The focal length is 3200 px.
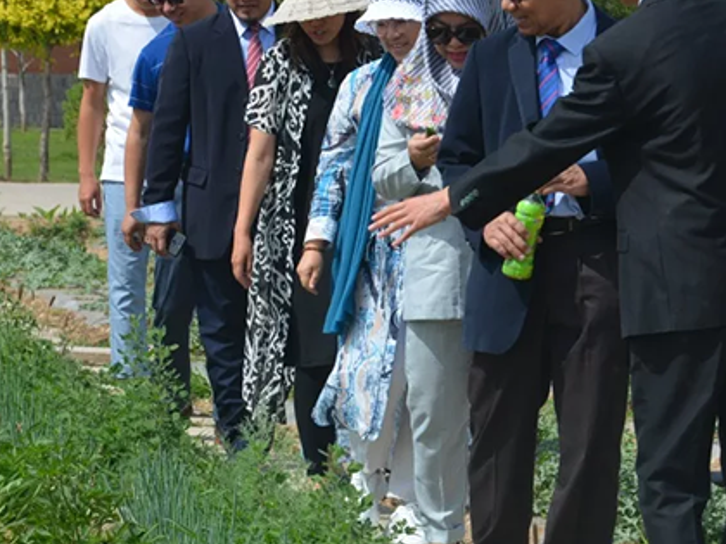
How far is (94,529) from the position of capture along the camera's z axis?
8089 mm

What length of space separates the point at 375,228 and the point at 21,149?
49.5 metres

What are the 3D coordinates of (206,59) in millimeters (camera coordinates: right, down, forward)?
(-553, -752, 11358)

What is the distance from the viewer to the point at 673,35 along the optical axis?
697 centimetres

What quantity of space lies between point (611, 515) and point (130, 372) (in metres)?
2.83

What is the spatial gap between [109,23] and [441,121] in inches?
167

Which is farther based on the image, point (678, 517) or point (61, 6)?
point (61, 6)

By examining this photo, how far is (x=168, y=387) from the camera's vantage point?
970cm

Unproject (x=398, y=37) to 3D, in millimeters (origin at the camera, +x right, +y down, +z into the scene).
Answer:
(102, -677, 9220)

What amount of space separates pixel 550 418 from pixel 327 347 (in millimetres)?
2634

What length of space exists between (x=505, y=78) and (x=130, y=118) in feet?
15.0

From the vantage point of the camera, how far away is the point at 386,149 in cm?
928

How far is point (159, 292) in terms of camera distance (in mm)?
11994

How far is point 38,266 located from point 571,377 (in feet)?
46.6

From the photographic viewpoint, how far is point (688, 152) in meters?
6.98

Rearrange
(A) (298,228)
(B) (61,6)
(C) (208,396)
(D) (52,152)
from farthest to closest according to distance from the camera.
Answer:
(D) (52,152)
(B) (61,6)
(C) (208,396)
(A) (298,228)

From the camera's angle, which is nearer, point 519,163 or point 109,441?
point 519,163

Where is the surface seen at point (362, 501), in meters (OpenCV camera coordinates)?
(0.00, 0.53, 7.39)

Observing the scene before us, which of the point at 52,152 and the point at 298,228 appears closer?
the point at 298,228

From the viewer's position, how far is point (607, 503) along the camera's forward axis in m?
8.21

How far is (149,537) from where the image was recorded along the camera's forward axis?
24.4ft

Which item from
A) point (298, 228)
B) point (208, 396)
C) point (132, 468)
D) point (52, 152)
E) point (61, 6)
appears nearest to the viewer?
point (132, 468)

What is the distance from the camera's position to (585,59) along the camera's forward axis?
712 centimetres
